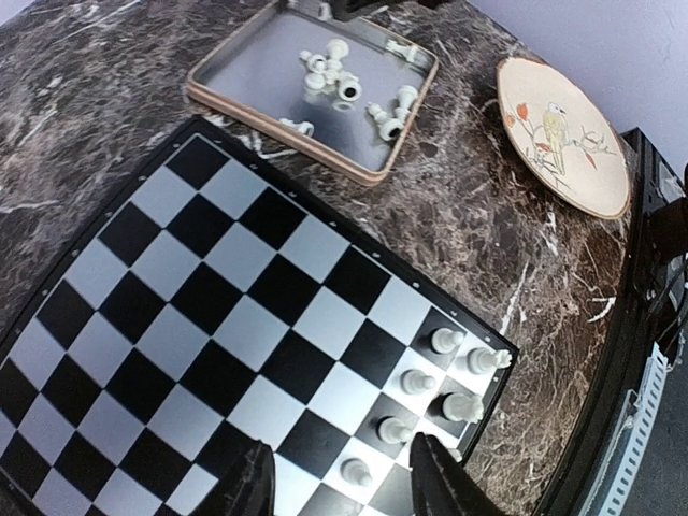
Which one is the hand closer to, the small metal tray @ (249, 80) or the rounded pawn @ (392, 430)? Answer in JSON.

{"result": "rounded pawn"}

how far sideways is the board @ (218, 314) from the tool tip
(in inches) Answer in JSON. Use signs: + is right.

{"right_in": -3}

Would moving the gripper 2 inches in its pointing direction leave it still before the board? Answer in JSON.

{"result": true}

